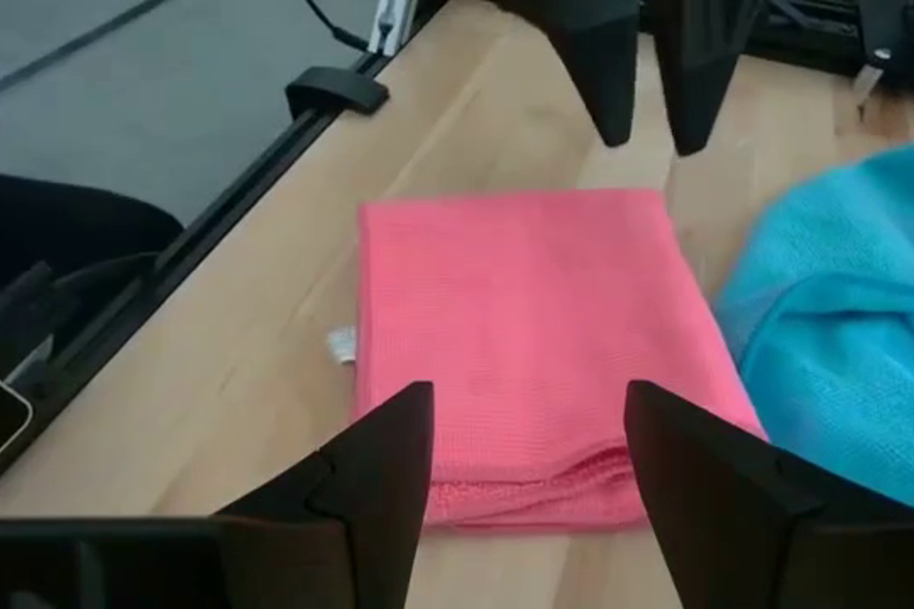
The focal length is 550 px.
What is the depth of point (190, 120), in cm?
172.6
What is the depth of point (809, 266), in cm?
24.4
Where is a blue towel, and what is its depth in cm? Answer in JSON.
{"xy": [875, 303], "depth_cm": 22.5}
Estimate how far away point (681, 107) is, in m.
0.191
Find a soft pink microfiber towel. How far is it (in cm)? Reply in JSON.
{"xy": [534, 305], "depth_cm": 22.5}
